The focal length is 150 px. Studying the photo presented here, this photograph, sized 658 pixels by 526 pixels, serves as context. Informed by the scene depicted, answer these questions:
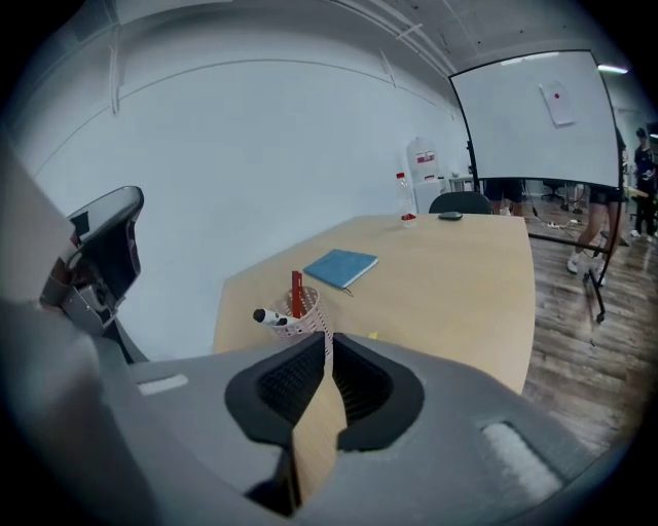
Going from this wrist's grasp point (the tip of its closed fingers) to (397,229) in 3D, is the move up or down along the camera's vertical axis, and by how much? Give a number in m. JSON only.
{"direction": "up", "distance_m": 0.176}

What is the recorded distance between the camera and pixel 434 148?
1188 millimetres

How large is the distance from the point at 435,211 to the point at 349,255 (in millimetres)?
834

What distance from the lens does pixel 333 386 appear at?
0.563ft

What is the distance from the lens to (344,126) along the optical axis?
0.941m

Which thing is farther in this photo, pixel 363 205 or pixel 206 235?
pixel 363 205

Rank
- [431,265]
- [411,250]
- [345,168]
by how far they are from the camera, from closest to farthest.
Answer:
[431,265]
[411,250]
[345,168]

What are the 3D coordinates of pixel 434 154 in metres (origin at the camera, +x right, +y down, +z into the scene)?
(1.036, -1.038, 1.191)

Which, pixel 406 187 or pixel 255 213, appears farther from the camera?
pixel 255 213

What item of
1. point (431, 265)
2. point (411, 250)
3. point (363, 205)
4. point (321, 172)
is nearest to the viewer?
point (431, 265)

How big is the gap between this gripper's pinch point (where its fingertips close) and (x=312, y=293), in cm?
12.4

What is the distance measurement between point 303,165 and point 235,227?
0.540 m

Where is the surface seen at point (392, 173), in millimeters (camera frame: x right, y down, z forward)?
(572, -789, 1259)

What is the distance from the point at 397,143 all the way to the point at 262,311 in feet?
5.804

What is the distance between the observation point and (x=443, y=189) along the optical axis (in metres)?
1.326

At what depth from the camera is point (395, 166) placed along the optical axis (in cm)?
126.8

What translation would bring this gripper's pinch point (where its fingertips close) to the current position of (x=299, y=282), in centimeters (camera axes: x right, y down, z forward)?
(-4.0, -1.7, 13.2)

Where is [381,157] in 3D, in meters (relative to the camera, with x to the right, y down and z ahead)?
(0.451, -0.878, 1.165)

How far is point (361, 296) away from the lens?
1.065 ft

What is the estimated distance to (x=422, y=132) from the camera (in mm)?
1427

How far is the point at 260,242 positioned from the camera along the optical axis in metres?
0.823

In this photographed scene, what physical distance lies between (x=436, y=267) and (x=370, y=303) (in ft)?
0.592

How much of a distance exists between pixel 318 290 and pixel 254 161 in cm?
78.8

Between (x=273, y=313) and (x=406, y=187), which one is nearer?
(x=273, y=313)

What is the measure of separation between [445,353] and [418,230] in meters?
0.476

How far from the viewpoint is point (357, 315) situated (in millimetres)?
278

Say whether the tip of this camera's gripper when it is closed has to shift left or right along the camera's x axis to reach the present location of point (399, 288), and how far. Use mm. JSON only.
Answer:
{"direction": "right", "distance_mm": 153}
